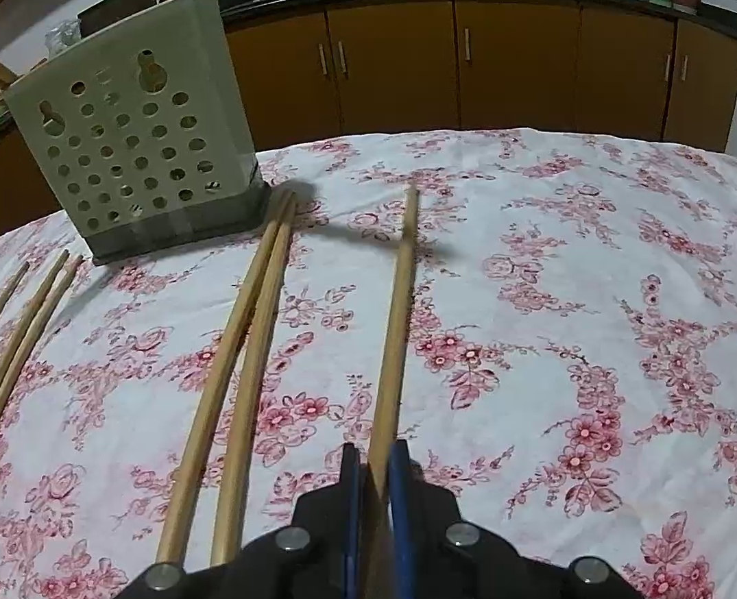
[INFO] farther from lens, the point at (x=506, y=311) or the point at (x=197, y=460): The point at (x=506, y=311).
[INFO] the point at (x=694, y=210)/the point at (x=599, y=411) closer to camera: The point at (x=599, y=411).
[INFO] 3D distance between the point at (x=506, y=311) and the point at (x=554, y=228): 7.4 centimetres.
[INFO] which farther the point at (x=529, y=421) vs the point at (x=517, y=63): The point at (x=517, y=63).
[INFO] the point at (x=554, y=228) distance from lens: 21.0 centimetres.
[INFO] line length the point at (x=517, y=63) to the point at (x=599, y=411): 132.6 centimetres.
